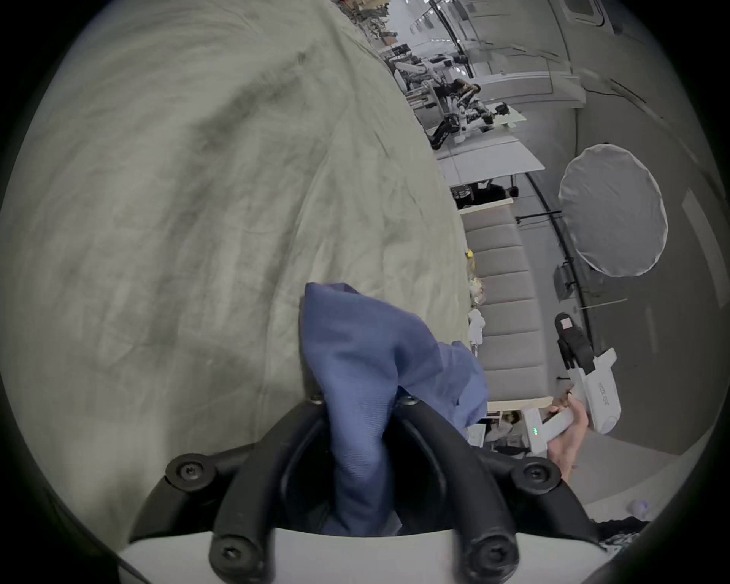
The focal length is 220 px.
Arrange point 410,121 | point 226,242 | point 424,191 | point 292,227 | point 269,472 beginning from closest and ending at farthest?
point 269,472 < point 226,242 < point 292,227 < point 424,191 < point 410,121

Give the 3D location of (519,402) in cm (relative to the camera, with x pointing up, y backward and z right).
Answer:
(-48.3, -72.0, 68.3)

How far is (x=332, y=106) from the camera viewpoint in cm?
13.3

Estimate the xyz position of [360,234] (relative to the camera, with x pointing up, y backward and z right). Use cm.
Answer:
(4.0, -14.5, -0.3)

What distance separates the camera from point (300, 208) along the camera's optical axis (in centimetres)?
9.8

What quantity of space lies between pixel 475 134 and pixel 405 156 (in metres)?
4.168

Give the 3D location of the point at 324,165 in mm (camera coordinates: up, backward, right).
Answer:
(79, -118, -25)

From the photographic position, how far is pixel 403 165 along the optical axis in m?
0.283

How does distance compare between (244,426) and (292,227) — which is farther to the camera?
(292,227)

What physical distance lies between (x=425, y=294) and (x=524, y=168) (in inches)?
122.65

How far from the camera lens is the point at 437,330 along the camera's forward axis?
297mm

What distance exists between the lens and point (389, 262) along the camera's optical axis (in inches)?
7.12

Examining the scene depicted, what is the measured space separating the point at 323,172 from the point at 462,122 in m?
2.811

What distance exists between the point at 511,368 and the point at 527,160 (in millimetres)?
2919

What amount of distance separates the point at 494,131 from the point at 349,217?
4454 mm

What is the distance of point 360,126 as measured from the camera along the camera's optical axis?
0.174 metres

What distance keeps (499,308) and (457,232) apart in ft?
1.485

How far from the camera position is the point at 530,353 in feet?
2.594

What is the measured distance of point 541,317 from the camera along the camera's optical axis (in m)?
0.822

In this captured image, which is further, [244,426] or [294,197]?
[294,197]

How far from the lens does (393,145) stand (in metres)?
0.265

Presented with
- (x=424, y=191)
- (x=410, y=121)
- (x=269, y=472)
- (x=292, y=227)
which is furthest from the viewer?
(x=410, y=121)

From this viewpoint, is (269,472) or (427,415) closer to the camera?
(269,472)
